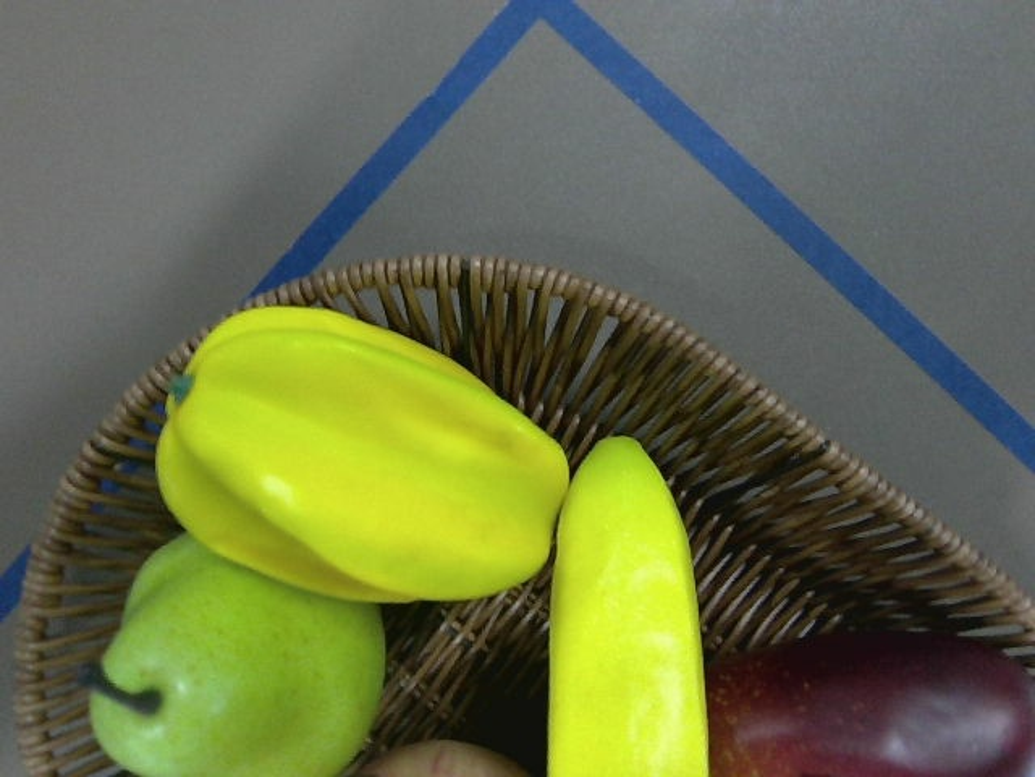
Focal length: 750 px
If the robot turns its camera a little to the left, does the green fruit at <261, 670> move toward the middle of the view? Yes.
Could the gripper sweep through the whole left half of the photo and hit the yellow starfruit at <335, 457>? Yes.
